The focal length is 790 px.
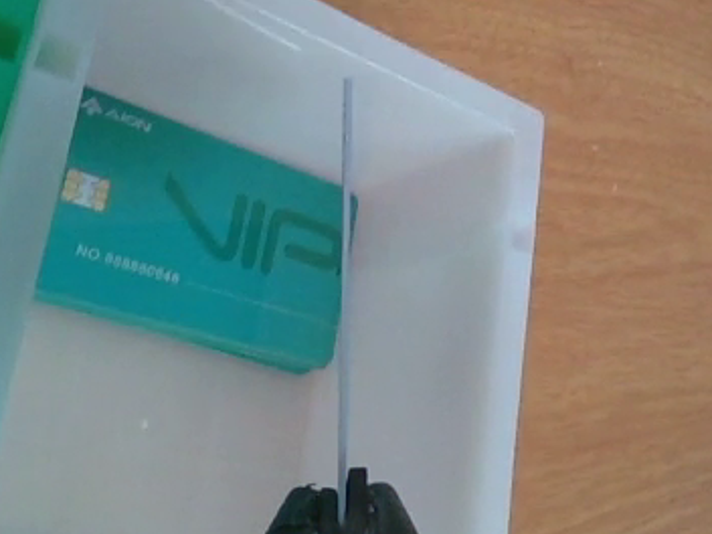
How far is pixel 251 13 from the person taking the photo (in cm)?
15.9

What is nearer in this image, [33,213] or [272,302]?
[33,213]

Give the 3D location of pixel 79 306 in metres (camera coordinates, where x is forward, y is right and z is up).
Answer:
(0.192, -0.068, -0.010)

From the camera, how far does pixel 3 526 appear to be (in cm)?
19.0

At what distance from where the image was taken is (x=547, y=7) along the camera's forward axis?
0.329 m

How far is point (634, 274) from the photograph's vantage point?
335mm

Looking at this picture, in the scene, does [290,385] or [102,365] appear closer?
[102,365]

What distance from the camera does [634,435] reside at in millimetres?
321

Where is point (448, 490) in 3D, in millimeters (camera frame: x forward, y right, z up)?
(181, 21, -51)

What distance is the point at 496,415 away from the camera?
180 mm

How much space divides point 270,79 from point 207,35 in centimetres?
2.0

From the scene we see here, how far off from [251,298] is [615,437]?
174 mm

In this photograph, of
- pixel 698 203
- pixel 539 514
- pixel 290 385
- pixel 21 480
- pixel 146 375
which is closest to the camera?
pixel 21 480

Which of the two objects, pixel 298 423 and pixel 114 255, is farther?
pixel 298 423

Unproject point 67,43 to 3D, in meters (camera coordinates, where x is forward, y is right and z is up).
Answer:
(0.135, -0.050, 0.039)

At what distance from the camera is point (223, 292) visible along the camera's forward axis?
0.697ft

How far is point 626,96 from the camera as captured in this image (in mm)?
349

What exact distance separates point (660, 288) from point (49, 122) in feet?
0.924

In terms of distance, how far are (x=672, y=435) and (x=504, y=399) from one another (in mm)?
186

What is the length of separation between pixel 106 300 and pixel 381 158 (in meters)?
0.081

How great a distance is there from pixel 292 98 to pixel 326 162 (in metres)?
0.037

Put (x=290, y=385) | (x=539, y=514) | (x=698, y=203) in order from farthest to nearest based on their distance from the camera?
(x=698, y=203)
(x=539, y=514)
(x=290, y=385)

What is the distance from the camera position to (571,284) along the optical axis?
313mm
